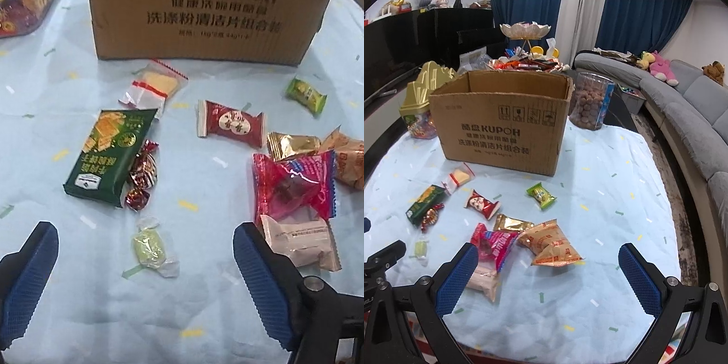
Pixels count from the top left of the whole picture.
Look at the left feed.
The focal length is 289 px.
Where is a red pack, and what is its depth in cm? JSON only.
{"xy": [231, 125], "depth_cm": 23.2}
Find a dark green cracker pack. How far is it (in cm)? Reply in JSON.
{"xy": [104, 156], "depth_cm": 21.5}
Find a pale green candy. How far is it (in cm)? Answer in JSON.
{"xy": [151, 247], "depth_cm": 19.5}
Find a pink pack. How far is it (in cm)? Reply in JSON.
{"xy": [296, 184], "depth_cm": 19.4}
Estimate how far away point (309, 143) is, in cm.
23.3
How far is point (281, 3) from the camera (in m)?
0.22
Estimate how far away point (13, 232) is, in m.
0.20
